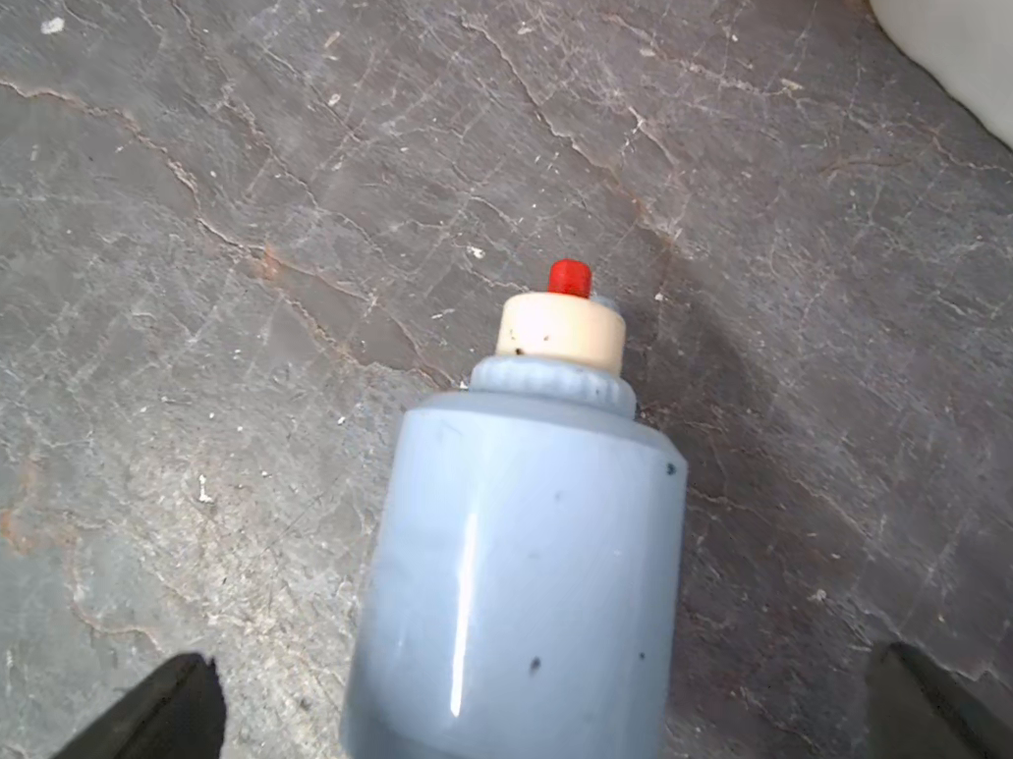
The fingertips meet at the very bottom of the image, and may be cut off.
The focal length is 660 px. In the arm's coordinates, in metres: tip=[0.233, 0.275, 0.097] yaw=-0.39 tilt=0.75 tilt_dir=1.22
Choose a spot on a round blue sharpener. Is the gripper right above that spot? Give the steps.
Round blue sharpener: pixel (516, 596)
Going straight down, the gripper lands at: (542, 702)
Gap right in the picture: about -0.003 m
Gap up in the picture: about 0.014 m
Picture right, in the arm's axes = (cos(yaw), sin(yaw)) = (cos(-0.39), sin(-0.39)) = (0.925, -0.380)
Picture up, in the arm's axes = (-sin(yaw), cos(yaw)) = (0.380, 0.925)
Move = gap right * picture right + gap up * picture up = -0.003 * (0.925, -0.380) + 0.014 * (0.380, 0.925) = (0.003, 0.014) m
New position = tip + move = (0.233, 0.275) + (0.003, 0.014) = (0.236, 0.289) m
Length of the move = sqrt(0.003^2 + 0.014^2) = 0.014 m
Lined up (within 0.02 m)? 0.014 < 0.02, so yes
